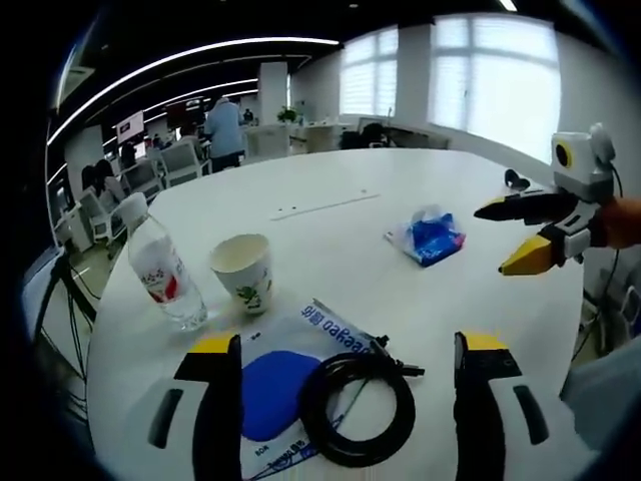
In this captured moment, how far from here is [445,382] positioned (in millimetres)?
171

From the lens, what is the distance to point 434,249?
337mm

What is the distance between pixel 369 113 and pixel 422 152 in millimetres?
2769

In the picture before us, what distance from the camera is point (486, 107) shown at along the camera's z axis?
1.556 meters

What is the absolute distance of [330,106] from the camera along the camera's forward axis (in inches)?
162.89

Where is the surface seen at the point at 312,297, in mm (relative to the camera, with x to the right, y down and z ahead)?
(-37, 65, 272)

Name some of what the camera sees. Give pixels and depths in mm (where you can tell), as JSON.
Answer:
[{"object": "black cord", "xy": [71, 321]}, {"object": "blue disc", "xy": [268, 393], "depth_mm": 156}, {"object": "paper cup", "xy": [243, 271], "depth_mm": 196}, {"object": "person", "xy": [224, 128], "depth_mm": 1877}, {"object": "coiled black cable", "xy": [356, 406]}, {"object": "water bottle", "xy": [160, 266]}]

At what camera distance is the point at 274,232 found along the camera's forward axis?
39.5 centimetres

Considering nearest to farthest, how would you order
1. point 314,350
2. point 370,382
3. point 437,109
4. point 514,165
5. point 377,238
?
1. point 370,382
2. point 314,350
3. point 377,238
4. point 514,165
5. point 437,109

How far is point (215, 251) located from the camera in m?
0.218

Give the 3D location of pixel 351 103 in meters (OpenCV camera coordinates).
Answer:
(0.191, -2.860, 3.535)

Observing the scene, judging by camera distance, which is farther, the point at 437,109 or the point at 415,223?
the point at 437,109

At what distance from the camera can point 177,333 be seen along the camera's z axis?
202mm

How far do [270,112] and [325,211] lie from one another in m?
5.763

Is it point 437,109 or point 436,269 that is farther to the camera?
point 437,109

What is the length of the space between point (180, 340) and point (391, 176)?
721 mm

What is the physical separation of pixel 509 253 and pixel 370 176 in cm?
48.9

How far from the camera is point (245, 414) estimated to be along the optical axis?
134 mm
